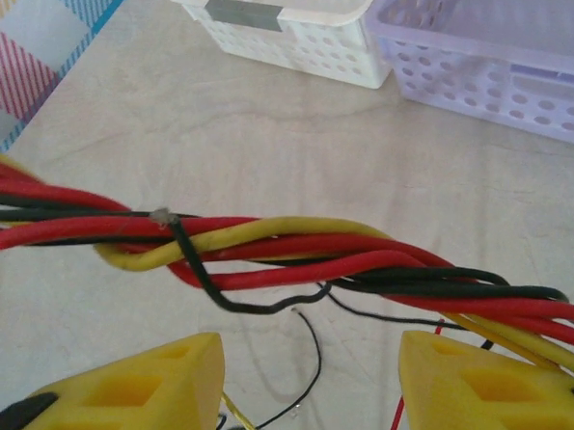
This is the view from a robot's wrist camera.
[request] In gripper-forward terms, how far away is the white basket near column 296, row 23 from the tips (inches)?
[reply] 9 inches.
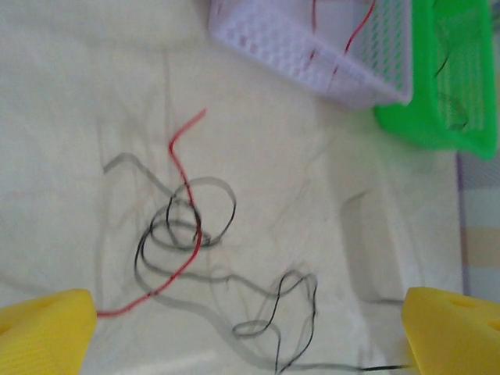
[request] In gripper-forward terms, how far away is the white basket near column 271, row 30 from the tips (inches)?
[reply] 9 inches.
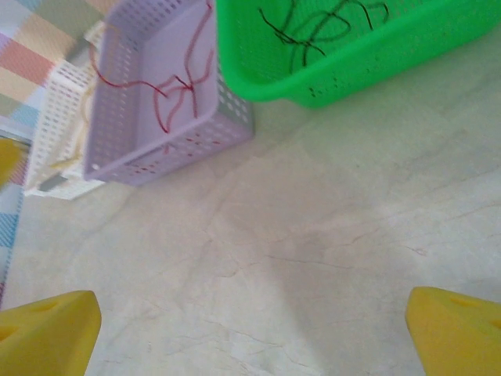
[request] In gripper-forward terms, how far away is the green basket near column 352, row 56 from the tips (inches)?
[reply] 7 inches.
